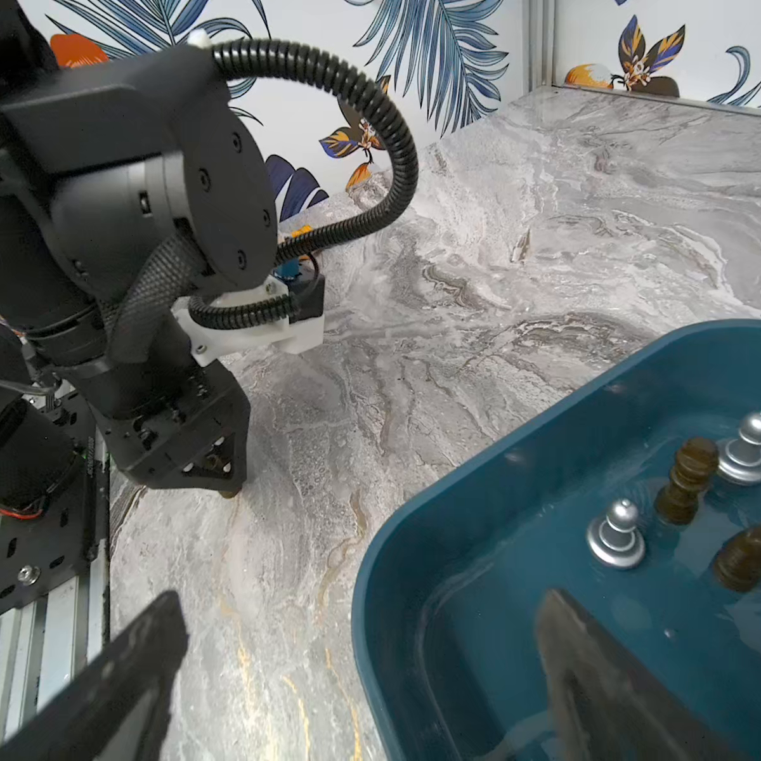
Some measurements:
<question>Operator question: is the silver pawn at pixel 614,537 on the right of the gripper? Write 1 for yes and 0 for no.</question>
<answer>1</answer>
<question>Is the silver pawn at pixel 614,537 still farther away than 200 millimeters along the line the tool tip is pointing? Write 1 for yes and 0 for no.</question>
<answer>0</answer>
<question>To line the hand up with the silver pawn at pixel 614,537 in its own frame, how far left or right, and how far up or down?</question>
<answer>right: 121 millimeters / down: 73 millimeters</answer>
